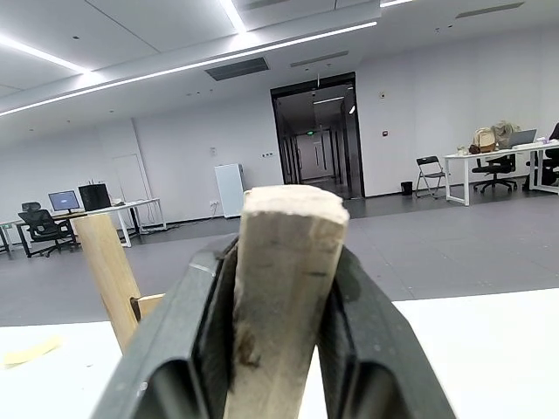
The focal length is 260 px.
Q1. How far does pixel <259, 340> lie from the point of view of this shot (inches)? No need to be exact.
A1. 3 inches

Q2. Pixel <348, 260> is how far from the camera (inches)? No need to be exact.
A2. 3 inches

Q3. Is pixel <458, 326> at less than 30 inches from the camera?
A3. yes

